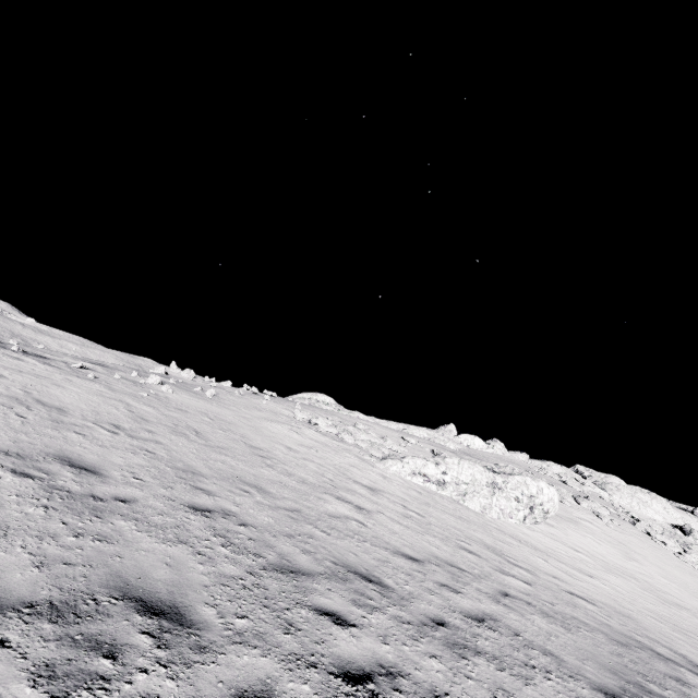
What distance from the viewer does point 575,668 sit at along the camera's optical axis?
6.42 meters

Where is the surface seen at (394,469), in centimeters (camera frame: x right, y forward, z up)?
(243, 1877, -648)

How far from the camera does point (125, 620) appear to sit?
3461mm

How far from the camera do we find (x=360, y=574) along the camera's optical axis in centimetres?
675

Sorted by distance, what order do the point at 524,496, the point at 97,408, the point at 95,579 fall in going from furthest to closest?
the point at 524,496
the point at 97,408
the point at 95,579

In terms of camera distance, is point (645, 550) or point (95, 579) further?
point (645, 550)

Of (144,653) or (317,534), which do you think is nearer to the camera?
(144,653)

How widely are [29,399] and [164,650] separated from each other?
9.22 meters

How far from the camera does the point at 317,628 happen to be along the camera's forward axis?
4.54m

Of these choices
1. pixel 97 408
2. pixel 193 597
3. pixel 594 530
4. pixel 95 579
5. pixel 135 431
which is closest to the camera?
pixel 95 579

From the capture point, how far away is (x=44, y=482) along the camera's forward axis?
216 inches

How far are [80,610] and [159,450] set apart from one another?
6.44 metres

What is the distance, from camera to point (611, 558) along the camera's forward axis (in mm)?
20609

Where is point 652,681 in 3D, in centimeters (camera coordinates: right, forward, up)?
(638, 733, -697)

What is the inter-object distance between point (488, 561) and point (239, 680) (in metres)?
10.6

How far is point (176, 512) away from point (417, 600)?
477 cm

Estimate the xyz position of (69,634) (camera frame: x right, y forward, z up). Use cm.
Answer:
(-246, 306, -250)

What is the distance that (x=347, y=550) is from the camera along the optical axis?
7672 millimetres

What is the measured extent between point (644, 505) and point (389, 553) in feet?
295

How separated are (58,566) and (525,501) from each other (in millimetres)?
21298

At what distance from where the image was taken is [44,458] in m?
6.33

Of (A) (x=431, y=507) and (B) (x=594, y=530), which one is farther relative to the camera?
(B) (x=594, y=530)

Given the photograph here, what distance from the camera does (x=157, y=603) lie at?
3.85 m
